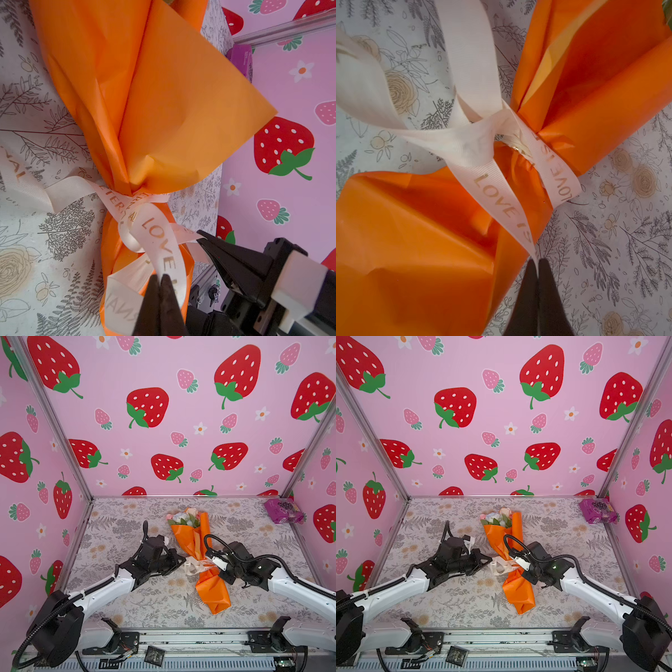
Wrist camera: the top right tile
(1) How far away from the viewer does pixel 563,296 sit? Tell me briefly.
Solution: The distance from the camera to pixel 563,296 is 193 millimetres.
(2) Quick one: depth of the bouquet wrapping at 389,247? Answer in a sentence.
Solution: The camera sees the bouquet wrapping at 389,247 at a depth of 133 millimetres.
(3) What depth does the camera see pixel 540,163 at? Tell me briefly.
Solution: The camera is separated from pixel 540,163 by 126 millimetres.
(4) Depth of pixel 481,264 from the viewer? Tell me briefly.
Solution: Pixel 481,264 is at a depth of 127 millimetres.
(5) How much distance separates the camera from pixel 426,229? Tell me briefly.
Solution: The camera's distance to pixel 426,229 comes out to 133 millimetres.
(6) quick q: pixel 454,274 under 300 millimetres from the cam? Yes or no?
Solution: Yes.
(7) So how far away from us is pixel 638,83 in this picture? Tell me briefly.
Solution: Looking through the camera, pixel 638,83 is about 129 millimetres away.
